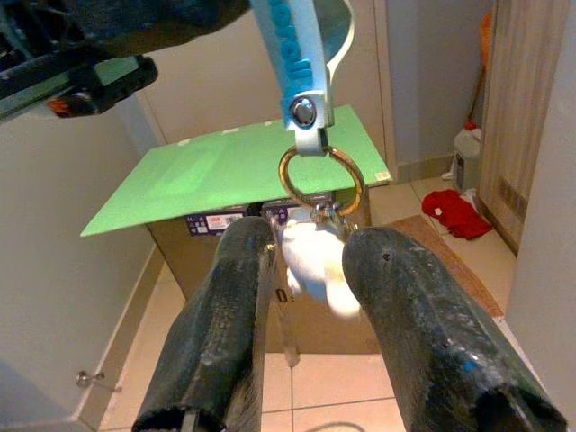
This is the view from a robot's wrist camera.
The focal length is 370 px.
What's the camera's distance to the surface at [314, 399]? 91.7 centimeters
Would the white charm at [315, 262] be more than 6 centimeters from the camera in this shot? Yes
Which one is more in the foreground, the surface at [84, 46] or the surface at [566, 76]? The surface at [84, 46]
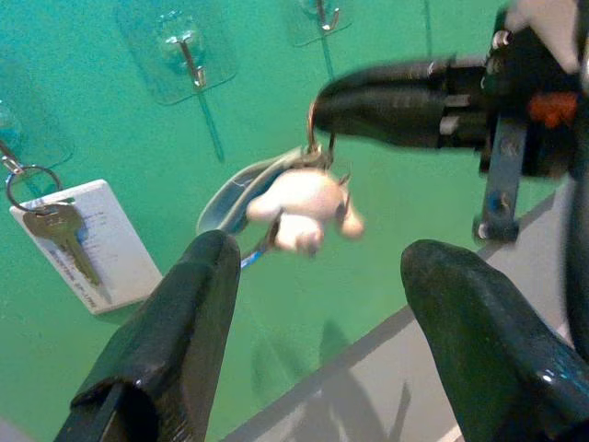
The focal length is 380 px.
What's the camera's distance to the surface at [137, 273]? 25.6 centimeters
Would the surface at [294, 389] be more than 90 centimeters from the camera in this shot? No
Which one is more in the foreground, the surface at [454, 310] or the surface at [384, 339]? The surface at [454, 310]
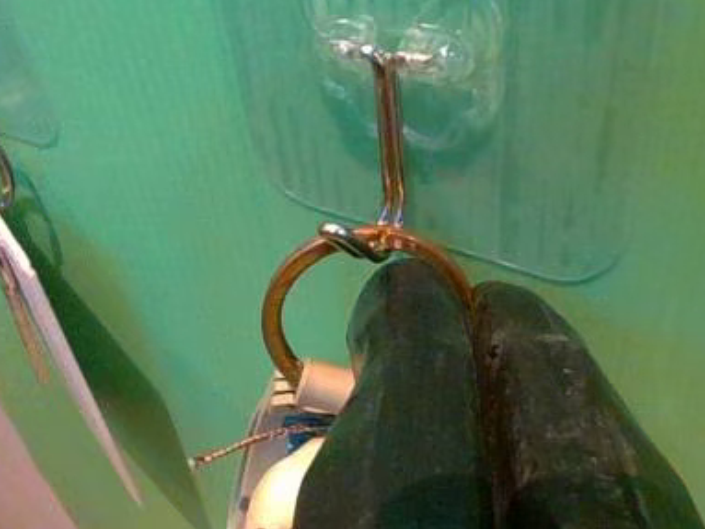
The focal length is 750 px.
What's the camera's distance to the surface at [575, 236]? 9.6 centimeters
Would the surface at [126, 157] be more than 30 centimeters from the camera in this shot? No
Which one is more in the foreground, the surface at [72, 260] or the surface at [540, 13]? The surface at [540, 13]
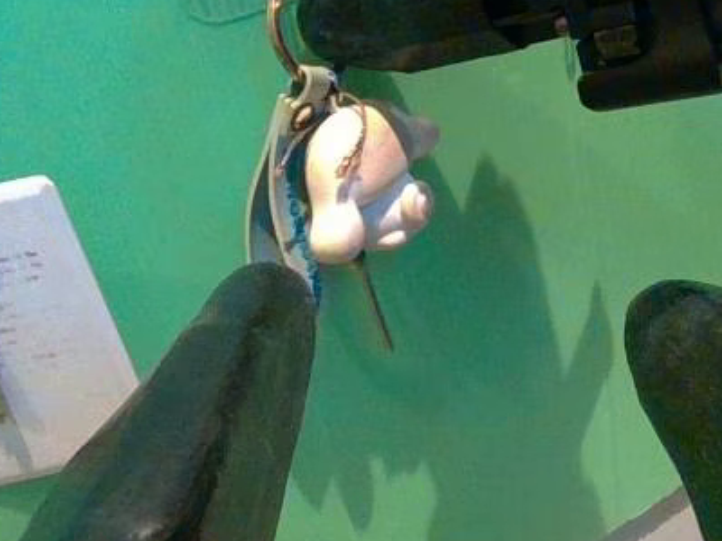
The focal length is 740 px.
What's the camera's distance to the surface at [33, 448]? 19.1 centimeters
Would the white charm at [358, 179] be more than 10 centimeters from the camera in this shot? Yes
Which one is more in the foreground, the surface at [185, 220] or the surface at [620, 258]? The surface at [185, 220]
